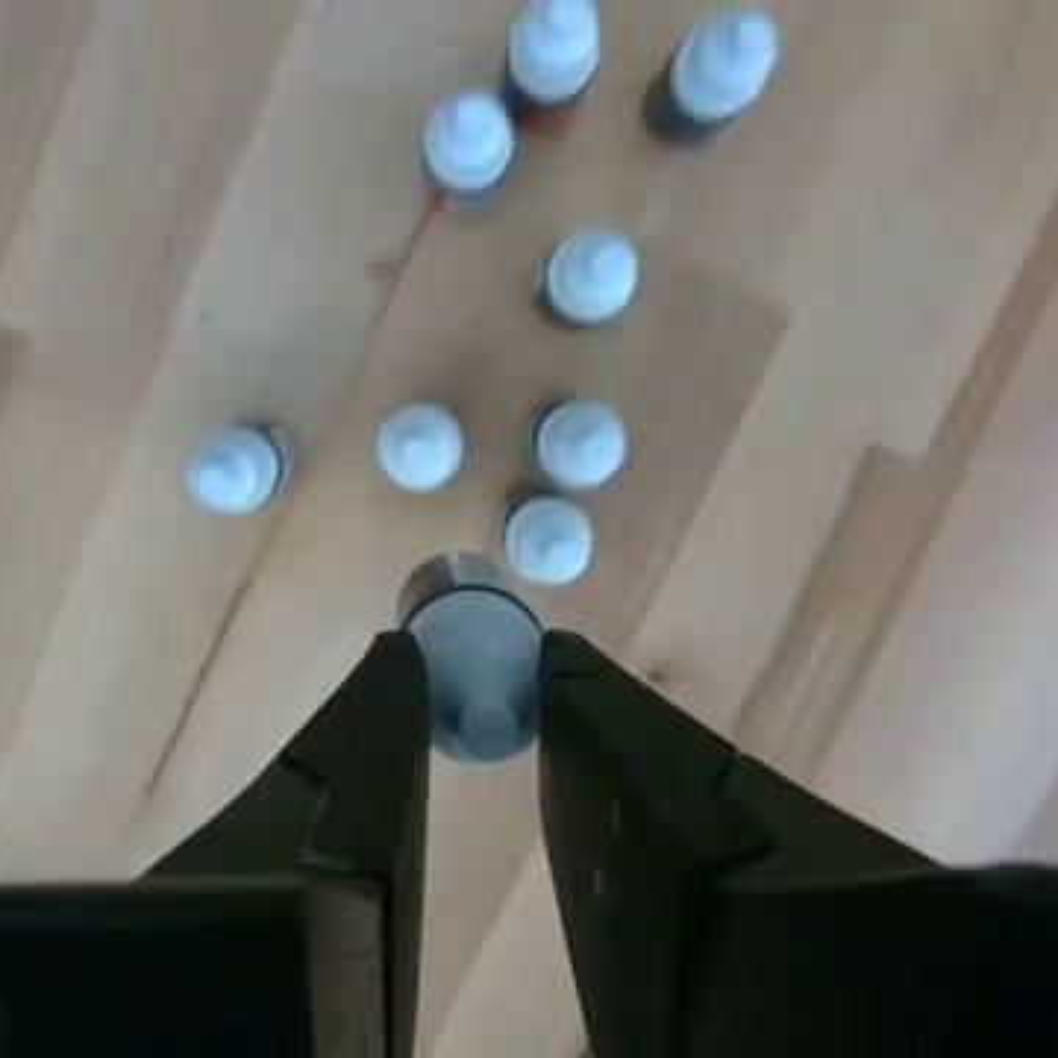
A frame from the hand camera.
Prompt: Is the white cap @ (x=421, y=436) too wide to fit in a gripper that opens to 30 millimetres?
(A) No (B) Yes
Response: (A)

Prompt: Which way sideways should the small bottle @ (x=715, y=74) move so that it sits halfway across the photo horizontally?
(A) left (B) right
Response: (A)

Prompt: Given that the white cap @ (x=421, y=436) won't move, must the small bottle go left or right to reach it?
(A) right (B) left
Response: (B)

Prompt: To reach the small bottle, which vertical direction in the picture must the white cap @ (x=421, y=436) travel?
(A) up (B) down
Response: (A)

